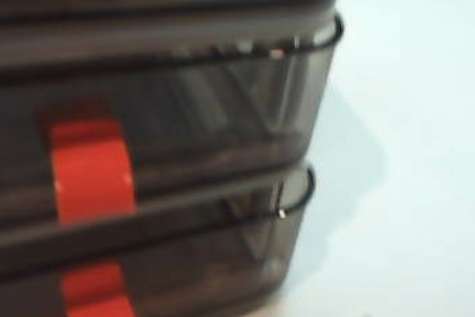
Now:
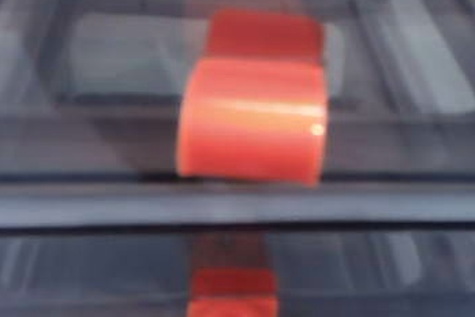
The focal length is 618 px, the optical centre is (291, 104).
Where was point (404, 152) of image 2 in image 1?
out of view
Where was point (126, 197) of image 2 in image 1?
out of view
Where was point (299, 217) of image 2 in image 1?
[122, 45]
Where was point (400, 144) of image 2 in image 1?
out of view
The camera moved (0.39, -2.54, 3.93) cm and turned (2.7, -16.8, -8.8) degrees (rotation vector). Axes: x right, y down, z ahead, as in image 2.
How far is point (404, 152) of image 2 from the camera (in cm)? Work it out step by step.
In image 1: out of view, so can't triangulate
Depth by eye ≈ 9.0 cm
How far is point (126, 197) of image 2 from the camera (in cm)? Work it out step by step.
In image 1: out of view, so can't triangulate
Depth by eye ≈ 8.6 cm
